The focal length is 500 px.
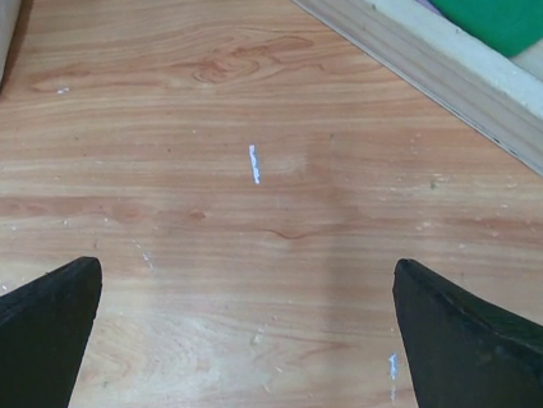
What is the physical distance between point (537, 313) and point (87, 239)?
0.269 meters

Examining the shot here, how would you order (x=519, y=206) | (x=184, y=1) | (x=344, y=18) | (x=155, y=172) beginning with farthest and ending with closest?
(x=184, y=1), (x=155, y=172), (x=344, y=18), (x=519, y=206)

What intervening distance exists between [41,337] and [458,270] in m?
0.224

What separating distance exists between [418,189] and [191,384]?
173 millimetres

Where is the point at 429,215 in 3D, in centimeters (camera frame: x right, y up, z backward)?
(9.0, -0.7, -28.4)

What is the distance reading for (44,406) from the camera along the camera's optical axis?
11.2 cm

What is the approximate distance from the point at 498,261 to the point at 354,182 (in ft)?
0.297

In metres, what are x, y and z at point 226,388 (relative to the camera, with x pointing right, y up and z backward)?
(-0.026, -0.105, -0.282)

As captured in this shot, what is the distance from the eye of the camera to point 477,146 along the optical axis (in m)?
0.288

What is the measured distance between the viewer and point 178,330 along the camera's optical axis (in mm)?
296

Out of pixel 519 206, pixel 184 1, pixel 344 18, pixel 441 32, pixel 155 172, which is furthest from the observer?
pixel 184 1

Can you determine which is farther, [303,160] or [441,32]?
[303,160]

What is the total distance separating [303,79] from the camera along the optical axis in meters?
0.320

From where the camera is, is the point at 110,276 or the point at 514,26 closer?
the point at 514,26

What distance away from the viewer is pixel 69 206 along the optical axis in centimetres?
33.1

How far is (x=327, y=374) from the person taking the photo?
0.899 feet

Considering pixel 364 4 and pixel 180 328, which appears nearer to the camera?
pixel 364 4

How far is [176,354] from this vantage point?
0.960 feet

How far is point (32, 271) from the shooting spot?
1.063ft

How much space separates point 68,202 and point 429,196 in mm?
232

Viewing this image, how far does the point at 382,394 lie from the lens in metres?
0.266

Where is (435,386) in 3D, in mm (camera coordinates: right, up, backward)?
(38, -43, -116)

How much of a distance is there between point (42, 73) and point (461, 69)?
0.288 m
